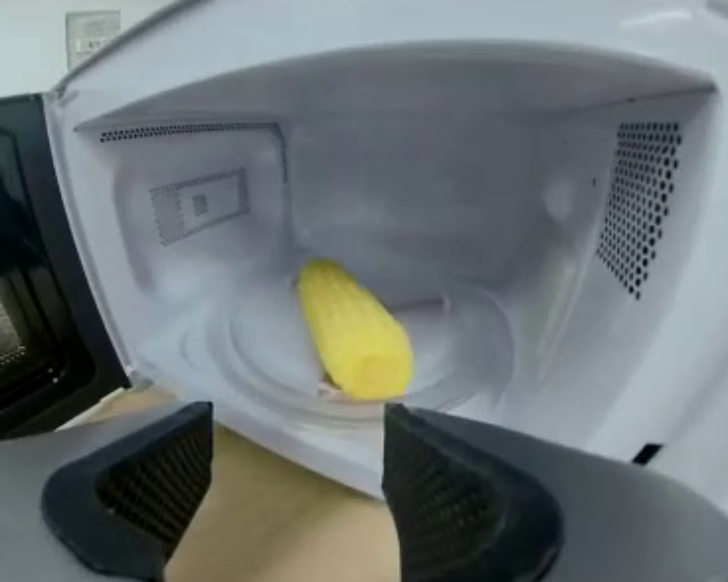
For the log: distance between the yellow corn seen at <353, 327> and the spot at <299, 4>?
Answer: about 0.147m
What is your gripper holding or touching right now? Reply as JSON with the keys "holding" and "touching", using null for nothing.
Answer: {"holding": null, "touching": null}
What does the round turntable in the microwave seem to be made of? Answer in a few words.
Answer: Clear glass
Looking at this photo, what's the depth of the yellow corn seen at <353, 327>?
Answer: about 0.169m
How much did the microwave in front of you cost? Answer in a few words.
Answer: Can't tell from the photo
